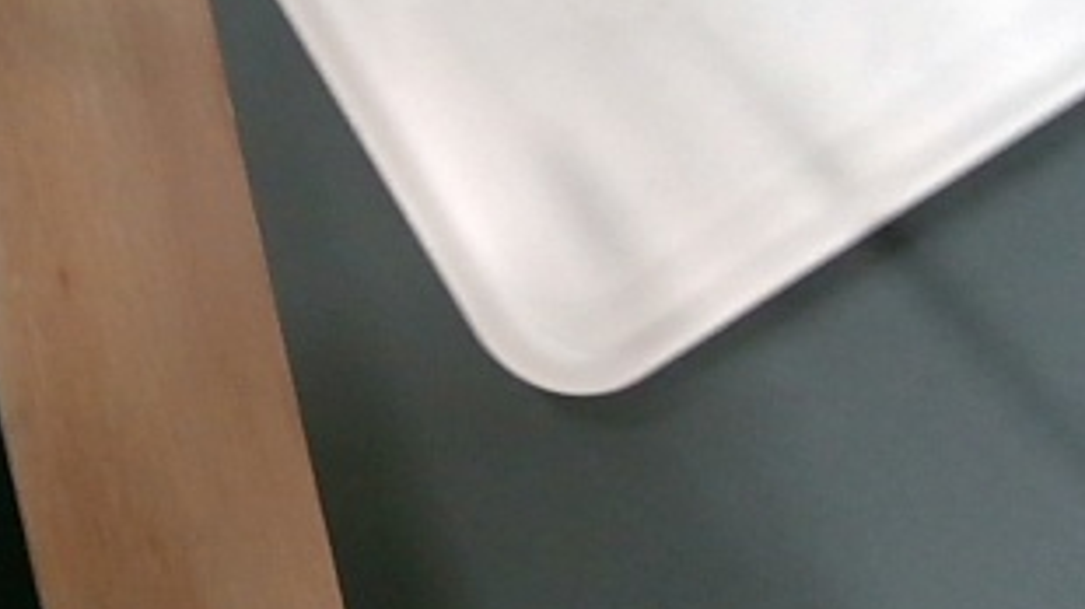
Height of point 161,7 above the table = 17 centimetres
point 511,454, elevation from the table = 0 centimetres
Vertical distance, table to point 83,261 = 20 centimetres
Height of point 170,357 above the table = 19 centimetres
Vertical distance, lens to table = 35 centimetres
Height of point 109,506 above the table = 21 centimetres
